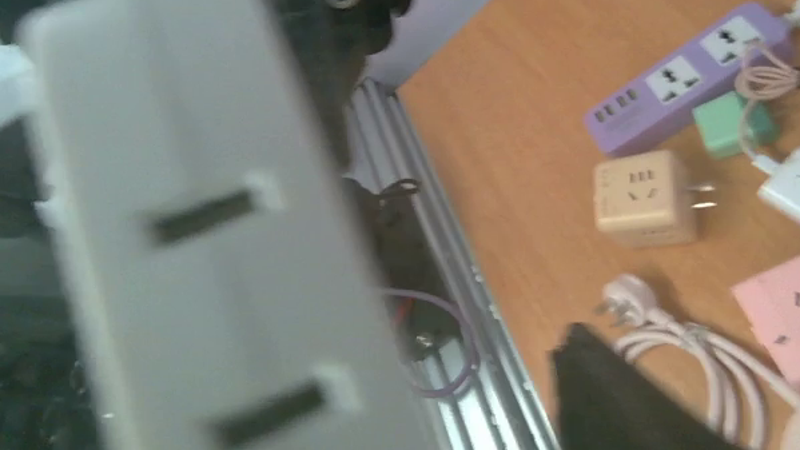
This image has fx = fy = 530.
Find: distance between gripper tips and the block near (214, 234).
7.0 centimetres.
